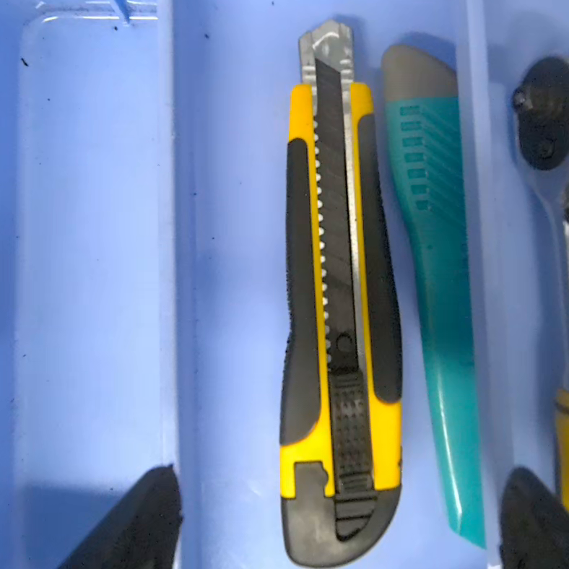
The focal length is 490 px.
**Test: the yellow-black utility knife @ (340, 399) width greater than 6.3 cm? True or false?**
false

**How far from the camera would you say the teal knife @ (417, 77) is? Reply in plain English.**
The camera's distance to the teal knife @ (417, 77) comes out to 16.6 cm.

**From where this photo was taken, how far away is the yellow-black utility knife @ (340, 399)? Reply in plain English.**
The distance from the camera to the yellow-black utility knife @ (340, 399) is 15.0 cm.

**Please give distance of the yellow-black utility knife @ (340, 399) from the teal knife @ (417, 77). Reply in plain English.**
Between the yellow-black utility knife @ (340, 399) and the teal knife @ (417, 77), the distance is 10.2 cm.

